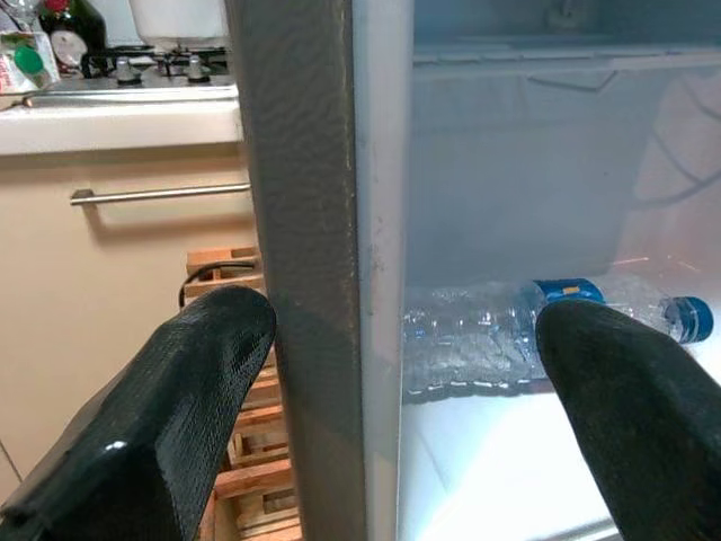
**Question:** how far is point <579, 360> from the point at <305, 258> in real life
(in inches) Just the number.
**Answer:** 2.3

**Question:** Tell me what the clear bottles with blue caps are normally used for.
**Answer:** They are normally used for holding drinking water.

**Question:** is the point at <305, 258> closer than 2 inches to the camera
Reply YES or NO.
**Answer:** NO

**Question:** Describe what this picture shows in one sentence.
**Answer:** Two black gripper fingers are on either side of the edge of an open fridge door or wall, with clear plastic bottles lying inside the fridge and a kitchen counter with a stove on the left.

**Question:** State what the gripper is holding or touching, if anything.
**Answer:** The gripper isn't clearly holding anything, though its left finger is right beside the grey upright edge between its fingers and may be touching it.

